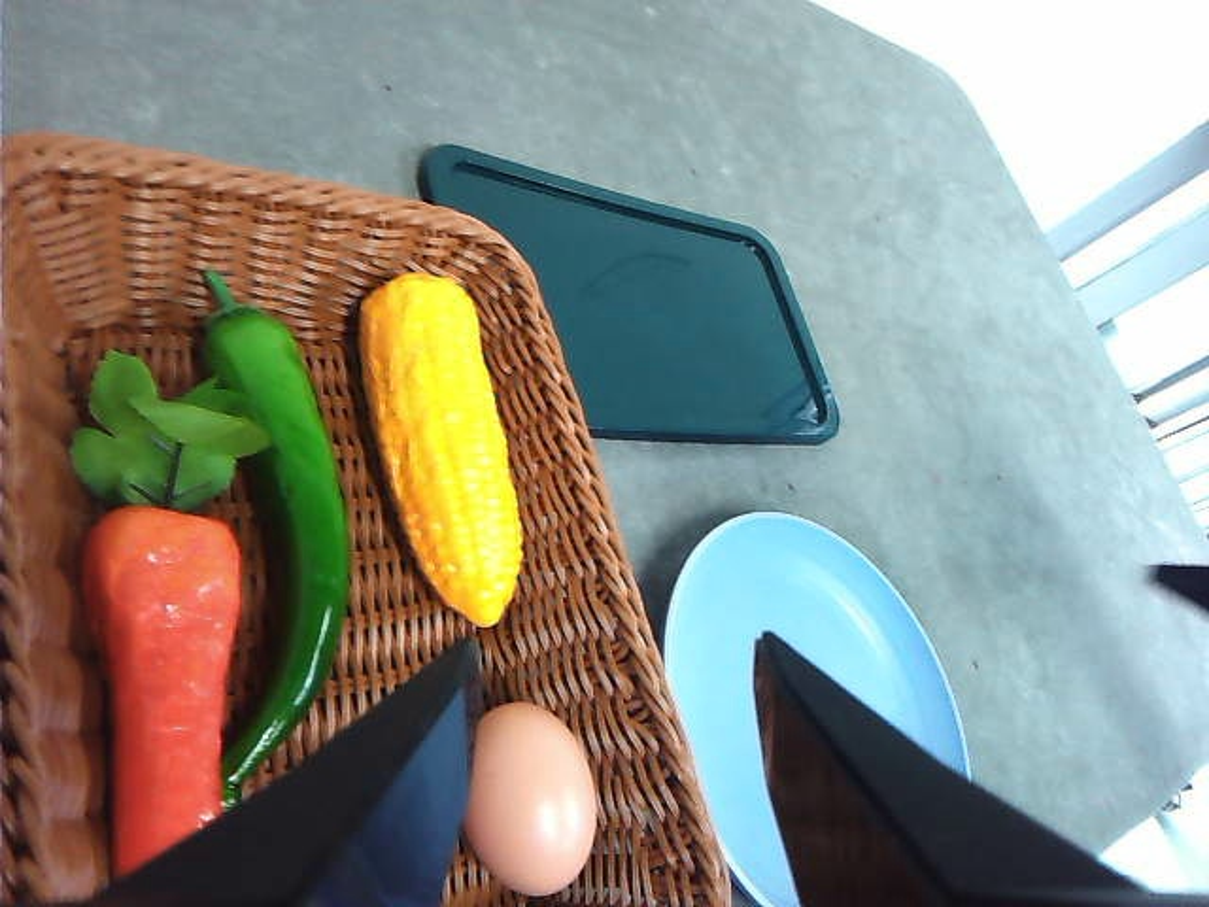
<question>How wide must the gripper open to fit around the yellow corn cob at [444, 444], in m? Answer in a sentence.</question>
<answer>The yellow corn cob at [444, 444] measures 0.045 m across.</answer>
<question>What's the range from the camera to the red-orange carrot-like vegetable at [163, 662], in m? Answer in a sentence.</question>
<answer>Relative to the camera, the red-orange carrot-like vegetable at [163, 662] sits at a depth of 0.232 m.</answer>
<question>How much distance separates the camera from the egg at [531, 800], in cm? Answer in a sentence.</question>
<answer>The camera sees the egg at [531, 800] at a depth of 27.2 cm.</answer>
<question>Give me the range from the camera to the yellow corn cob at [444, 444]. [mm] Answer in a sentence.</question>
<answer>Along the camera's viewing axis, the yellow corn cob at [444, 444] is 307 mm out.</answer>
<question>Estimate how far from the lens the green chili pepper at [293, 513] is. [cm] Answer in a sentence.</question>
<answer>The green chili pepper at [293, 513] lies at roughly 27.9 cm from the camera.</answer>
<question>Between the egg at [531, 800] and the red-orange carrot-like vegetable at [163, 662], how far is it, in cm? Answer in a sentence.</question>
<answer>Between the red-orange carrot-like vegetable at [163, 662] and the egg at [531, 800], the distance is 11.6 cm.</answer>
